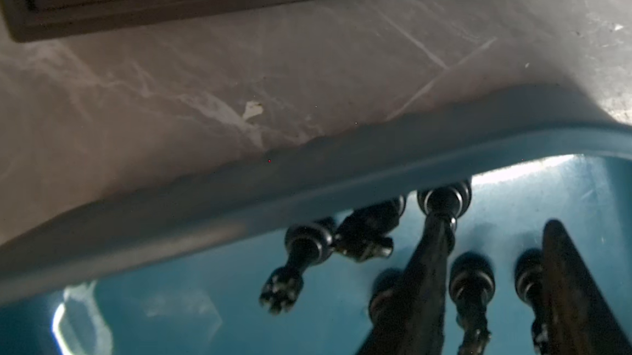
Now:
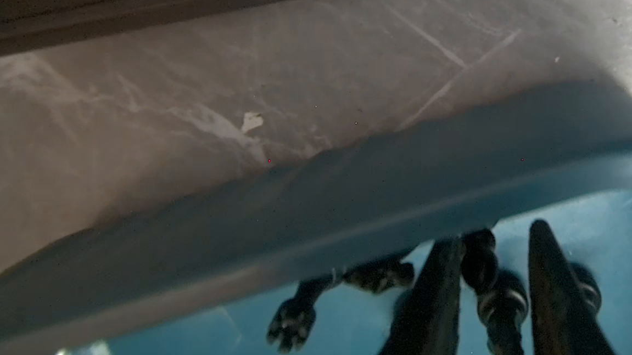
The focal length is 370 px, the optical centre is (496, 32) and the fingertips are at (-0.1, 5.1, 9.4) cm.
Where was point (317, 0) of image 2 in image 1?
[318, 4]
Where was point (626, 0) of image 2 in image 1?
[588, 16]
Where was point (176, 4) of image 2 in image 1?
[197, 1]
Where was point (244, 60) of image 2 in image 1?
[249, 54]
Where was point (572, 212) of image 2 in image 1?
[537, 202]
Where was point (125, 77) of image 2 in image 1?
[140, 65]
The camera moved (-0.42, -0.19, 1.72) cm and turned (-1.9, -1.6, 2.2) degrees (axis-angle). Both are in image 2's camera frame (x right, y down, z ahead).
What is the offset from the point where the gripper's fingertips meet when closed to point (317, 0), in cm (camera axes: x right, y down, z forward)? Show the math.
In image 1: (318, 4)
Lens distortion: small
Corrected for the turn = (318, 4) rotated by (1.9, 1.6, -2.2) degrees = (329, -1)
Parallax in x = 329 - 317 = 12 px
Pixels from centre = 329 - 496 = -167 px
Depth = (focal length × move right - pixels from centre × move ahead) / parallax = (370 × (-0.42) - (-167) × 1.72) / 12 = (-155.4 - (-287.24)) / 12 = 131.84 / 12 = 11.0 cm
Right of the camera = (x - centre x) × depth / focal length = (317 - 496) × 11.0 / 370 = -5.3 cm
Down from the camera = (y - centre y) × depth / focal length = (0 - 32) × 11.0 / 370 = -1.0 cm
From the fingertips = (right, down, depth) - fingertips = (-5.3, -1.0, 11.0) - (-0.1, 5.1, 9.4) = (-5.2, -6.1, 1.6) cm
Between the fingers? no
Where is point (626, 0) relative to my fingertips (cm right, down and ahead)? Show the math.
In image 1: (588, 16)
Lens distortion: small
Corrected for the turn = (588, 16) rotated by (1.9, 1.6, -2.2) degrees = (598, 0)
Parallax in x = 598 - 626 = -28 px
Pixels from centre = 598 - 496 = 102 px
Depth = (focal length × move right - pixels from centre × move ahead) / parallax = (370 × (-0.42) - 102 × 1.72) / (-28) = (-155.4 - 175.44) / (-28) = -330.84 / (-28) = 11.8 cm
Right of the camera = (x - centre x) × depth / focal length = (626 - 496) × 11.8 / 370 = 4.1 cm
Down from the camera = (y - centre y) × depth / focal length = (0 - 32) × 11.8 / 370 = -1.0 cm
From the fingertips = (right, down, depth) - fingertips = (4.1, -1.0, 11.8) - (-0.1, 5.1, 9.4) = (4.2, -6.1, 2.4) cm
Between the fingers? no
